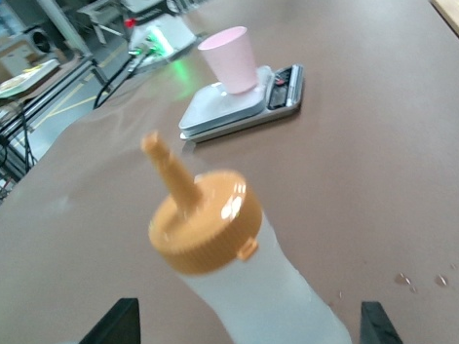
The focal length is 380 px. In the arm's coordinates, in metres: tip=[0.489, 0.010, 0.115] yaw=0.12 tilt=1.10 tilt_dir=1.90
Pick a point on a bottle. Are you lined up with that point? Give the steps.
Bottle: pixel (211, 230)
Going straight down, the gripper lands: below the image
Offset right in the image ≈ -0.004 m
Offset up in the image ≈ 0.018 m
Image right, in the arm's axes = (cos(yaw), sin(yaw)) = (cos(0.12), sin(0.12)) = (0.993, 0.120)
Image up, in the arm's axes = (-sin(yaw), cos(yaw)) = (-0.120, 0.993)
Move = offset right × image right + offset up × image up = -0.004 × (0.993, 0.120) + 0.018 × (-0.120, 0.993) = (-0.006, 0.017) m
New position = tip + move = (0.489, 0.010) + (-0.006, 0.017) = (0.483, 0.027) m
Length of the move = √((-0.006)² + 0.017²) = 0.018 m
Lined up (within 0.02 m)? 0.018 < 0.02, so yes
